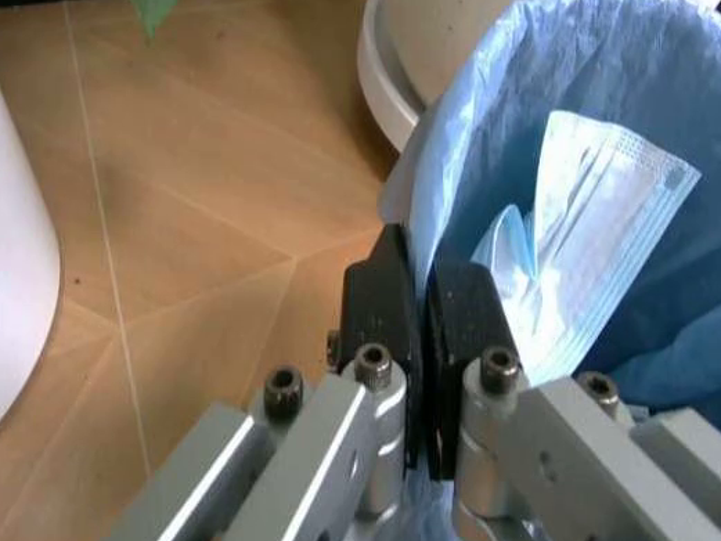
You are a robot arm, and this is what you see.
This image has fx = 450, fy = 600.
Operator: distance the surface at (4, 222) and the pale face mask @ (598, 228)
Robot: It's about 0.438 metres.
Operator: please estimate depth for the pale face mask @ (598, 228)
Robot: Close to 0.209 metres.
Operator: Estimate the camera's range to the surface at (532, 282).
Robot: I'd estimate 0.212 metres.
